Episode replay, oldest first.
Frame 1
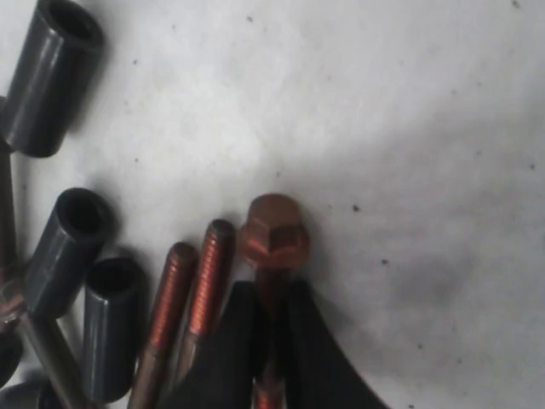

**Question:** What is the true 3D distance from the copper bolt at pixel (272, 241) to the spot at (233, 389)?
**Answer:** The Euclidean distance from the copper bolt at pixel (272, 241) to the spot at (233, 389) measures 3.0 centimetres.

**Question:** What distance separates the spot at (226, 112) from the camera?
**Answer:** From the lens, the spot at (226, 112) is about 9.8 centimetres away.

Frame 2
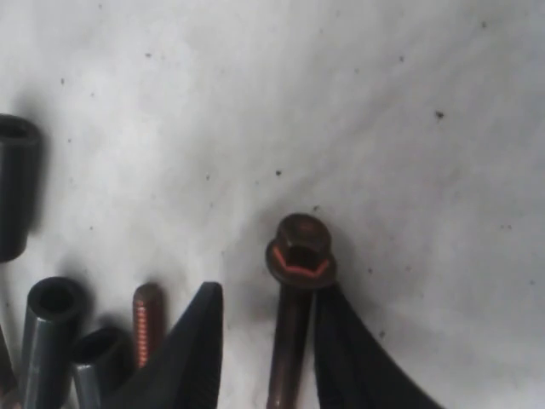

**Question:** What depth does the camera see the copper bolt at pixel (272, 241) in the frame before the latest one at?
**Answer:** From the lens, the copper bolt at pixel (272, 241) in the frame before the latest one is about 9.2 centimetres away.

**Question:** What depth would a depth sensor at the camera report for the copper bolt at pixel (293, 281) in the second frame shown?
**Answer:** The camera is separated from the copper bolt at pixel (293, 281) in the second frame shown by 9.3 centimetres.

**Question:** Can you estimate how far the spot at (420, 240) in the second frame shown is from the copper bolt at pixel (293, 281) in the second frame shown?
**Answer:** The straight-line distance between the copper bolt at pixel (293, 281) in the second frame shown and the spot at (420, 240) in the second frame shown is 3.4 centimetres.

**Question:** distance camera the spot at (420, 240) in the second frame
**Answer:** The spot at (420, 240) in the second frame sits 10.4 centimetres from the camera.

